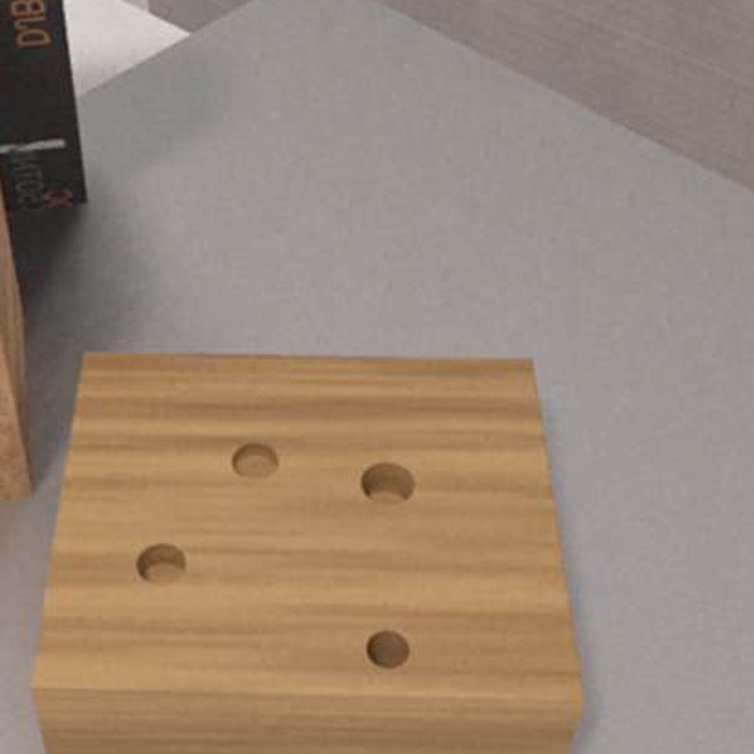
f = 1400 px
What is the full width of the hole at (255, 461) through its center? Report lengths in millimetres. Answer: 10
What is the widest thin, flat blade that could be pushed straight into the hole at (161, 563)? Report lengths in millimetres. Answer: 10
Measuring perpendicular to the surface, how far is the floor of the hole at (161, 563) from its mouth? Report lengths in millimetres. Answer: 7
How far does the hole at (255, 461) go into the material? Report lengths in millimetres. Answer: 4
